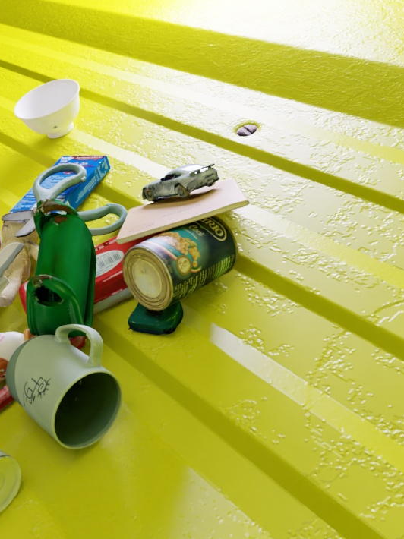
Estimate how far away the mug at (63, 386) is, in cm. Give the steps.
Edge pixels: (41, 334), (88, 446)
Actual span across the view: about 12.2 cm
Span in the image = sqrt((88 - 41)^2 + (446 - 334)^2) = 121 px
Focal length: about 700 px
Distance = focal length * actual span / span in the image = 700 * 12.2 / 121 = 70.6 cm
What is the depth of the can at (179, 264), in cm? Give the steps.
Edge pixels: (127, 288), (230, 230)
Actual span across the view: about 13.0 cm
Span in the image = sqrt((230 - 127)^2 + (288 - 230)^2) = 118 px
Distance = focal length * actual span / span in the image = 700 * 13.0 / 118 = 77.1 cm
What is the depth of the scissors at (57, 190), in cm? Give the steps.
Edge pixels: (2, 220), (124, 218)
Actual span across the view: about 16.5 cm
Span in the image = sqrt((124 - 2)^2 + (220 - 218)^2) = 122 px
Distance = focal length * actual span / span in the image = 700 * 16.5 / 122 = 94.7 cm
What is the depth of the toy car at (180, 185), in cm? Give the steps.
Edge pixels: (143, 198), (214, 167)
Actual span across the view: about 10.1 cm
Span in the image = sqrt((214 - 143)^2 + (198 - 167)^2) = 77 px
Distance = focal length * actual span / span in the image = 700 * 10.1 / 77 = 91.8 cm
